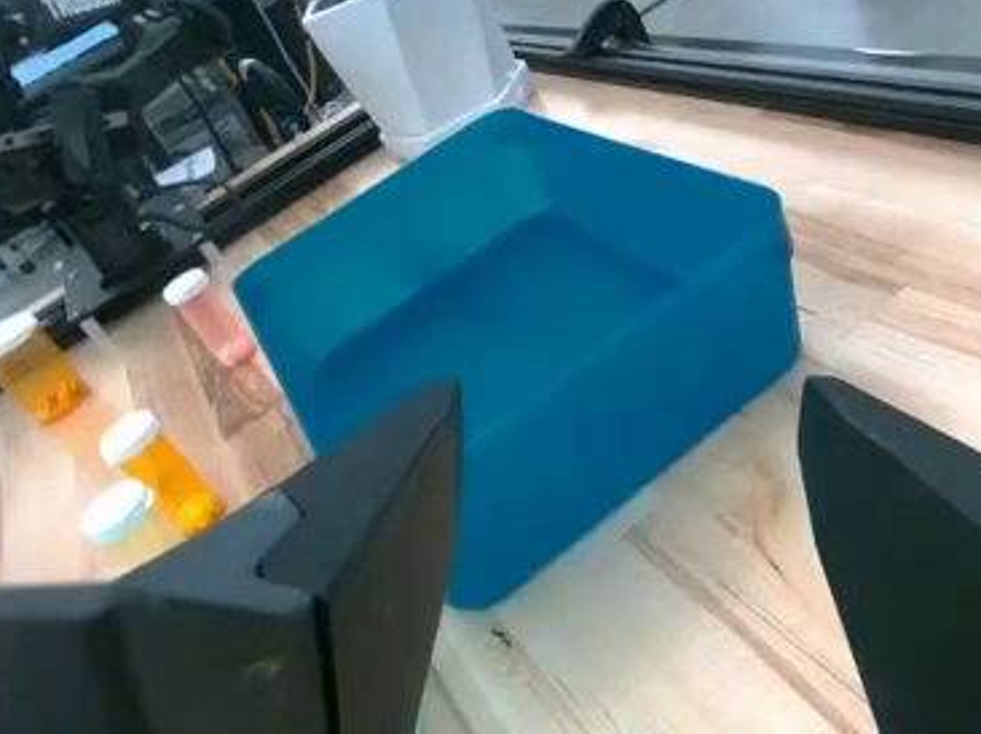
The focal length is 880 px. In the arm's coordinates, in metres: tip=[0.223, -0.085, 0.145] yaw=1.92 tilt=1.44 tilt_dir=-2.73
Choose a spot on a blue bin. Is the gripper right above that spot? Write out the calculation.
Blue bin: at (556, 266)
Going straight down, the gripper lands: below the picture
Error right in the picture: about -0.069 m
Error up in the picture: about 0.330 m
Picture right, in the arm's axes = (cos(yaw), sin(yaw)) = (cos(1.92), sin(1.92)) = (-0.342, 0.940)
Picture up, in the arm's axes = (-sin(yaw), cos(yaw)) = (-0.940, -0.342)
Move = error right * picture right + error up * picture up = -0.069 * (-0.342, 0.940) + 0.330 * (-0.940, -0.342) = (-0.287, -0.178) m
Goal = tip + move = (0.223, -0.085) + (-0.287, -0.178) = (-0.064, -0.263) m
Distance to move = sqrt((-0.287)^2 + (-0.178)^2) = 0.338 m
Lined up (within 0.02 m)? 0.338 >= 0.02, so no
